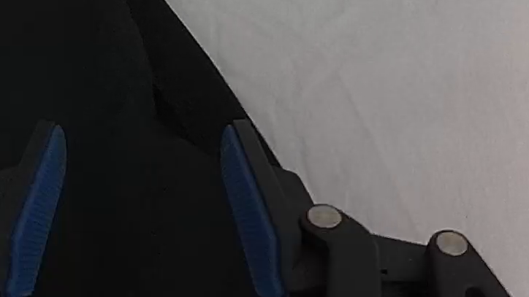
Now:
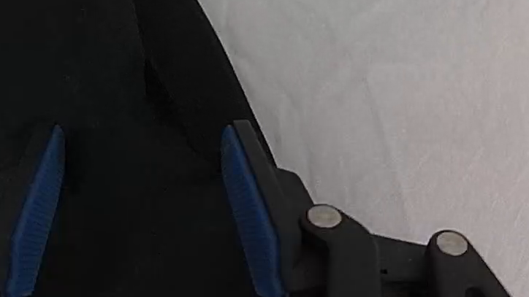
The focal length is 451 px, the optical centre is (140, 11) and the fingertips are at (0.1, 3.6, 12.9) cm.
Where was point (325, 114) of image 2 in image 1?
[310, 111]
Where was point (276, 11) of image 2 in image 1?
[256, 32]
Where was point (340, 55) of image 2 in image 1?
[316, 61]
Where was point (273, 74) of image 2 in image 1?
[260, 83]
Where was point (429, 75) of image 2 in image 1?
[398, 69]
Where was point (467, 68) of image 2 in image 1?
[431, 59]
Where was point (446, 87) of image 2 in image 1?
[414, 78]
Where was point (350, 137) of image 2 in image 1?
[334, 129]
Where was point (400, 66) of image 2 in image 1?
[370, 64]
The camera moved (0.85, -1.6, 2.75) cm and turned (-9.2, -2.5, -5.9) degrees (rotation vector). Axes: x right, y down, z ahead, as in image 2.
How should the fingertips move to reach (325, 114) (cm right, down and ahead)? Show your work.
Match in image 1: (310, 111)
Lens distortion: noticeable, but triangulation still works here
Without the rotation = (310, 111) rotated by (9.2, 2.5, 5.9) degrees = (321, 56)
Disparity in y = 56 - 114 = -58 px
Pixels from centre = 56 - 11 = 45 px
Depth = (focal length * move down - pixels from centre * move ahead) / disparity = (451 * (-1.6) - 45 * 2.75) / (-58) = (-721.6 - 123.75) / (-58) = -845.35 / (-58) = 14.6 cm
Right of the camera: about 6.5 cm
Down from the camera: about 3.6 cm
From the fingertips = (right, down, depth) - fingertips = (6.5, 3.6, 14.6) - (0.1, 3.6, 12.9) = (6.4, 0.0, 1.7) cm
Would the fingertips close on that exact spot? no
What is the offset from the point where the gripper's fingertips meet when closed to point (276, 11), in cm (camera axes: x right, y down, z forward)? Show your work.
Match in image 1: (256, 32)
Lens distortion: small
Without the rotation = (256, 32) rotated by (9.2, 2.5, 5.9) degrees = (279, -28)
Disparity in y = -28 - 11 = -39 px
Pixels from centre = -28 - 11 = -39 px
Depth = (focal length * move down - pixels from centre * move ahead) / disparity = (451 * (-1.6) - (-39) * 2.75) / (-39) = (-721.6 - (-107.25)) / (-39) = -614.35 / (-39) = 15.8 cm
Right of the camera = (x - centre x) * depth / focal length = (276 - 140) * 15.8 / 451 = 4.8 cm
Down from the camera = (y - centre y) * depth / focal length = (11 - 11) * 15.8 / 451 = 0.0 cm
From the fingertips = (right, down, depth) - fingertips = (4.8, 0.0, 15.8) - (0.1, 3.6, 12.9) = (4.7, -3.6, 2.9) cm
Would the fingertips close on that exact spot? no
